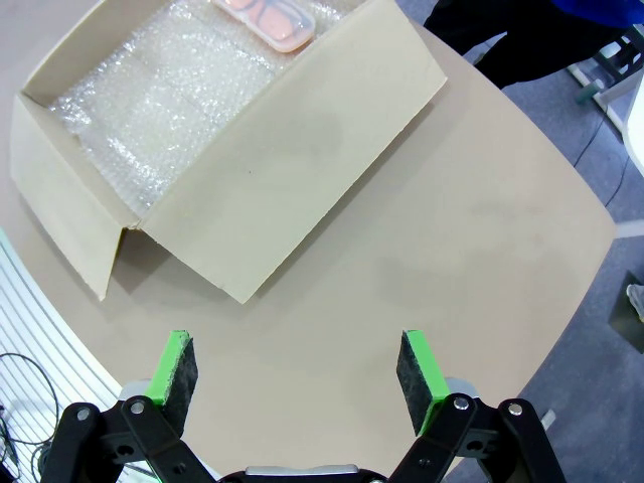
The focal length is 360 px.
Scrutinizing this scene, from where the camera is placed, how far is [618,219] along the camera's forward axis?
1.311 meters

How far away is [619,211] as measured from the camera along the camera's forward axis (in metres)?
1.314

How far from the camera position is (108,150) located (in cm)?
36.8

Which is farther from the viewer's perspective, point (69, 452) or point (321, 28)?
point (321, 28)

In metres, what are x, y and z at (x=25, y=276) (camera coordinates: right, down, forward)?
(-0.405, 0.037, 0.377)

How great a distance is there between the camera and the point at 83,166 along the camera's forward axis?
303 mm

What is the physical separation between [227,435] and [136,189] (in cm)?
29.8

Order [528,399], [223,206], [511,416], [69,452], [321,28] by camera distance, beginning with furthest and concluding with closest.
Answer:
[528,399], [321,28], [223,206], [511,416], [69,452]

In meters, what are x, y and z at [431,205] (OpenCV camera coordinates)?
(0.123, -0.049, 0.398)

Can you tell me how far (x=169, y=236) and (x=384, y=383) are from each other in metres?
0.274

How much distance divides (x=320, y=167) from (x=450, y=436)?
295mm

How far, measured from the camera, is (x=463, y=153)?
40.4cm

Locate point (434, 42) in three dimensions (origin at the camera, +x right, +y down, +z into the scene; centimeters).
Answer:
(14.9, -27.4, 41.4)

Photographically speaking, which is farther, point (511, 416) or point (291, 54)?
point (291, 54)

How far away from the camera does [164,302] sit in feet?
1.256

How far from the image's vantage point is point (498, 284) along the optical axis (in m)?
0.396

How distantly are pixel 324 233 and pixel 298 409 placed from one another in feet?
0.650

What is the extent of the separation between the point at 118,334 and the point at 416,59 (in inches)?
18.28

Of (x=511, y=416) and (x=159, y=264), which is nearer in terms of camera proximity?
(x=511, y=416)

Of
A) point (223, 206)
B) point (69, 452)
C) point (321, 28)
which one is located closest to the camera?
point (69, 452)

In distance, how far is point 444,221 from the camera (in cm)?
39.8

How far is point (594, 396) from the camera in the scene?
4.167 feet

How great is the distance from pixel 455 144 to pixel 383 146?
104 mm
